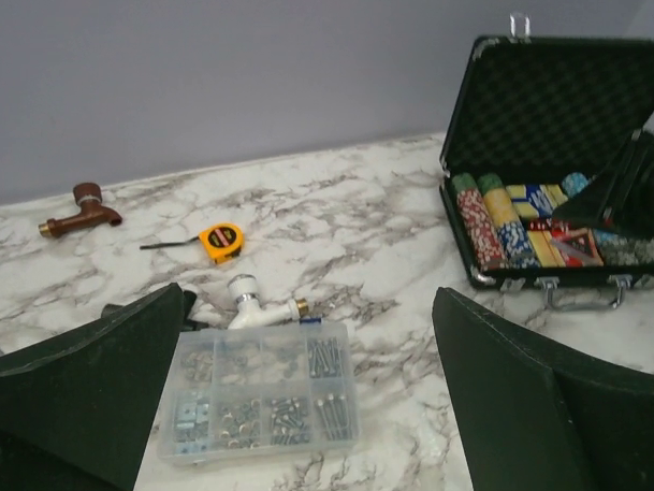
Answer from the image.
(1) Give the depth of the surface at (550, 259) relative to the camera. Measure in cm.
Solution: 58.7
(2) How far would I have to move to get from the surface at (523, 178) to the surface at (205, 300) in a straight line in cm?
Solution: 52.9
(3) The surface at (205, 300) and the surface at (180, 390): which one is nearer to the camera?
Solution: surface at (180, 390)
